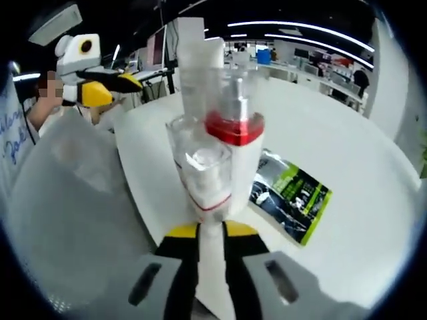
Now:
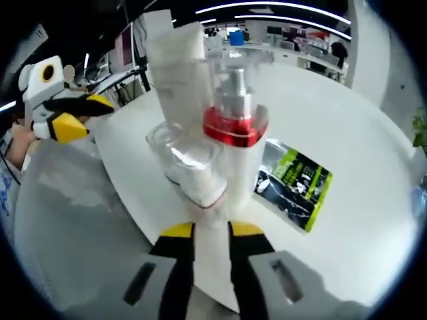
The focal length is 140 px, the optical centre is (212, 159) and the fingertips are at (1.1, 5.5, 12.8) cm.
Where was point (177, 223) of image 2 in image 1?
[181, 223]
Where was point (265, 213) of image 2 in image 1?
[261, 223]
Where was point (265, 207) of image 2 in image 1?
[262, 217]
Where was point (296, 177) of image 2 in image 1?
[296, 192]
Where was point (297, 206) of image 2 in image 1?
[294, 220]
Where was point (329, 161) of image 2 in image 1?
[331, 180]
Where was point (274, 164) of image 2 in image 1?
[275, 178]
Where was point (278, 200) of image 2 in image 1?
[276, 212]
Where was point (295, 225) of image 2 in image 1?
[291, 237]
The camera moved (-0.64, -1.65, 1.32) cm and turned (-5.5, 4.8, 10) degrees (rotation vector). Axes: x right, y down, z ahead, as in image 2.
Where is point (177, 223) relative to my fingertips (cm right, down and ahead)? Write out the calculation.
Match in image 1: (181, 223)
Lens distortion: too large to triangulate
Depth by eye ≈ 16.4 cm
Right of the camera ≈ -4.5 cm
Down from the camera ≈ 8.3 cm
Offset = (right, down, depth) − fingertips = (-4.5, 8.3, 16.4) − (1.1, 5.5, 12.8) = (-5.6, 2.8, 3.6) cm
Is that point where the fingertips would close? no
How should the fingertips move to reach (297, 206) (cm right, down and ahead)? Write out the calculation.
Match in image 1: (294, 220)
Lens distortion: large, but it has little effect on this depth
Without the rotation = (294, 220) rotated by (5.5, -4.8, -10) degrees = (284, 189)
Parallax in y = 189 − 206 = -17 px
Pixels from centre = 189 − 159 = 30 px
Depth = (focal length × move down − pixels from centre × move ahead) ÷ parallax = (140 × (-1.65) − 30 × 1.32) ÷ (-17) = (-231 − 39.6) ÷ (-17) = -270.6 ÷ (-17) = 15.9 cm
Right of the camera ≈ 11.7 cm
Down from the camera ≈ 6.5 cm
Offset = (right, down, depth) − fingertips = (11.7, 6.5, 15.9) − (1.1, 5.5, 12.8) = (10.6, 1.0, 3.1) cm
Is that point where the fingertips would close? no
